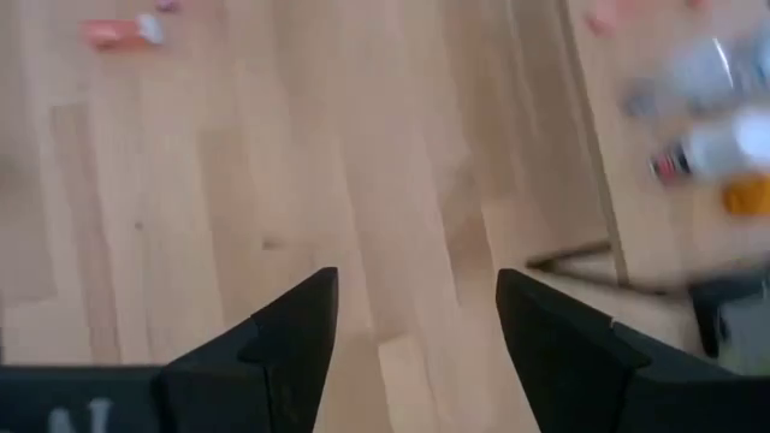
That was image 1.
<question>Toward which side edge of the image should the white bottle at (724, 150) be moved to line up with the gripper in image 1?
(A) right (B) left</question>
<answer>B</answer>
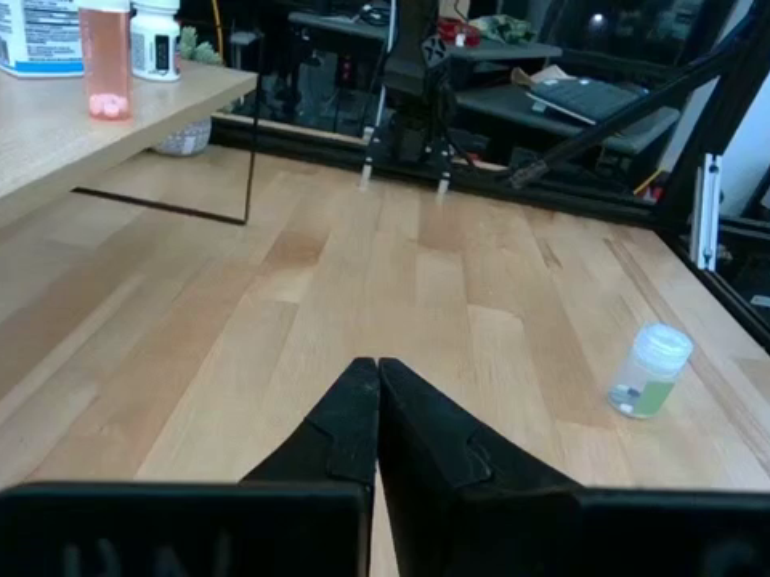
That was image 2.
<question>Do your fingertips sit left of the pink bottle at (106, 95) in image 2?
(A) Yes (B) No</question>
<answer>B</answer>
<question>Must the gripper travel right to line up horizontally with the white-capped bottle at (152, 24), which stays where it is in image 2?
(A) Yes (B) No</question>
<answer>B</answer>
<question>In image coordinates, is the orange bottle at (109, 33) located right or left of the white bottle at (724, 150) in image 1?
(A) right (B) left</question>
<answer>B</answer>
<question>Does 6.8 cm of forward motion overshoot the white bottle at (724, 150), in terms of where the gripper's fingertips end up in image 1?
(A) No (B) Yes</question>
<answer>A</answer>
